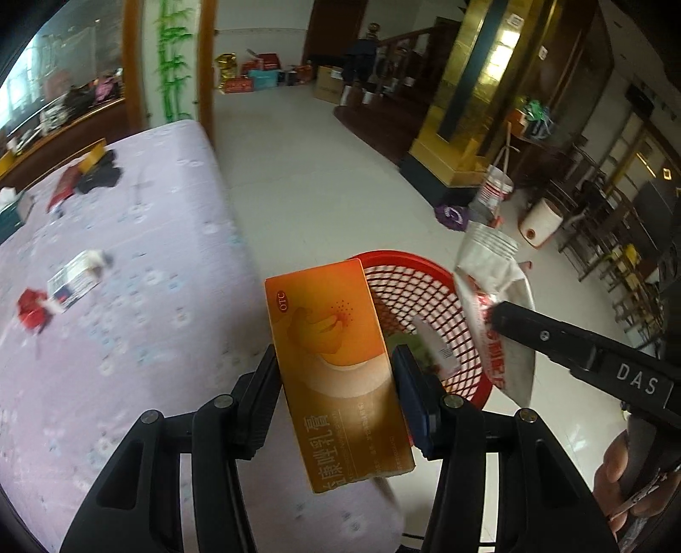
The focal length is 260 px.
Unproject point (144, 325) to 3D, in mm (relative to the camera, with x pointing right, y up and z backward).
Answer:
(-200, -44, -214)

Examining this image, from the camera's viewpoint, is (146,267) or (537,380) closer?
(146,267)

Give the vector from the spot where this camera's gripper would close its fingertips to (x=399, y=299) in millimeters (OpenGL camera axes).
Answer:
(80, 13, -204)

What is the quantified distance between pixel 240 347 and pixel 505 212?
2575 millimetres

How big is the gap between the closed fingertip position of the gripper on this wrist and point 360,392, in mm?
38

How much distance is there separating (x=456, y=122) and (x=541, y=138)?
36.48 inches

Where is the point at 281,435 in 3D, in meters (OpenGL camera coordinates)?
(-0.047, -0.124, -0.184)

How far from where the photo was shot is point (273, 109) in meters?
2.41

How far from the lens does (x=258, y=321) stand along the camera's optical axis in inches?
9.49

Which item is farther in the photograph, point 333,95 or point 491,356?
point 333,95

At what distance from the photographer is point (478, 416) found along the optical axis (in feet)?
0.21

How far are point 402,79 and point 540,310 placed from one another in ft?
8.98

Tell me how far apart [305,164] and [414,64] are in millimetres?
1967

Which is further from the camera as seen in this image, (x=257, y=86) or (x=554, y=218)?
(x=257, y=86)

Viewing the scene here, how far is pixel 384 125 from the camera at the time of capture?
2186 millimetres

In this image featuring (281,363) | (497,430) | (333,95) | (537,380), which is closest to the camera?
(497,430)

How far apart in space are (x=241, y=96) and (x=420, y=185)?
270.7 cm

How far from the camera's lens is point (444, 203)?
172.9 centimetres

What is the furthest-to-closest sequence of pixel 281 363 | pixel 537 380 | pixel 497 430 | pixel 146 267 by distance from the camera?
pixel 537 380
pixel 146 267
pixel 281 363
pixel 497 430

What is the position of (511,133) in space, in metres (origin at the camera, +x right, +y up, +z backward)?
(1.211, 1.047, -1.316)

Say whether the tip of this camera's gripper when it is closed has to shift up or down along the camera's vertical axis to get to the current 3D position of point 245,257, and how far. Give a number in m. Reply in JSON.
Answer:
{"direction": "up", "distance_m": 0.063}

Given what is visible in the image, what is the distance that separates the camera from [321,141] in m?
2.05

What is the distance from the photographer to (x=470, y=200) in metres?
1.83

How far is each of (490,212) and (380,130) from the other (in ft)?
4.16

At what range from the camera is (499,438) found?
59 mm

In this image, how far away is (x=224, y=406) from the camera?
0.07 meters

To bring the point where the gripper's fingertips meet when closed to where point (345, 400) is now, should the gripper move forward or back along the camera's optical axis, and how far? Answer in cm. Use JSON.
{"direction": "back", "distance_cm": 3.8}
